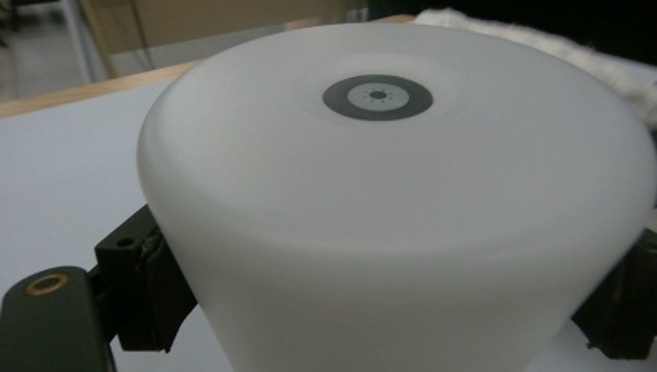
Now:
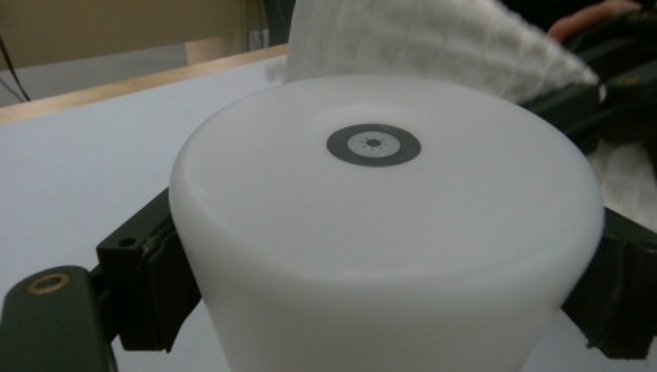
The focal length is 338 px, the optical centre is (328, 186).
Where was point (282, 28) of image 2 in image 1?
[382, 5]
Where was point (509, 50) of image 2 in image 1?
out of view
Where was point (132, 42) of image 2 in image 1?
[240, 22]
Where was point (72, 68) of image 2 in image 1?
[189, 47]
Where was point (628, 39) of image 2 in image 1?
out of view
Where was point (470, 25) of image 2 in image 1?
out of view
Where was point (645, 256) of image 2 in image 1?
on the gripper
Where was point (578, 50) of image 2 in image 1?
out of view
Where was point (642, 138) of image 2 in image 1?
out of view
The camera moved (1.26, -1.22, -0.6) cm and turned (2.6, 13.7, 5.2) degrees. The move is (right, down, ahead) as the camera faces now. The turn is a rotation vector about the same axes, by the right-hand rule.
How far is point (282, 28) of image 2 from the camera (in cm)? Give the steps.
Same point in image 1: (382, 5)
Lens distortion: small
Corrected for the turn = (382, 5) rotated by (-2.6, -13.7, -5.2) degrees = (285, 25)
Shift in x = 285 - 282 = 3 px, too small to triangulate
Estimated depth ≈ 135.8 cm
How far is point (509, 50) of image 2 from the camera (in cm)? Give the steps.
Same point in image 1: out of view, so can't triangulate
Estimated depth ≈ 10.3 cm
